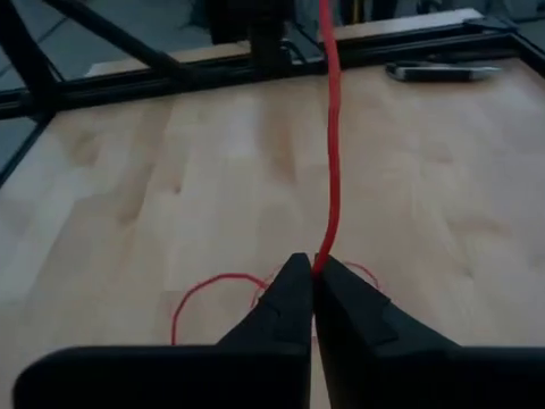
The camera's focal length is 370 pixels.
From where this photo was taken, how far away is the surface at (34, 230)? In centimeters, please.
About 40.3 centimeters
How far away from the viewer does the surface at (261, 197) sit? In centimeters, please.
About 39.2 centimeters
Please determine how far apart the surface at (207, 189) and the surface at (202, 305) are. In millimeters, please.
About 148 millimeters
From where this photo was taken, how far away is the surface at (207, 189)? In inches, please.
About 16.3 inches
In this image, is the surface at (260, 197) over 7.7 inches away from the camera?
Yes
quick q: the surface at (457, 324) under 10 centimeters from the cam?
No
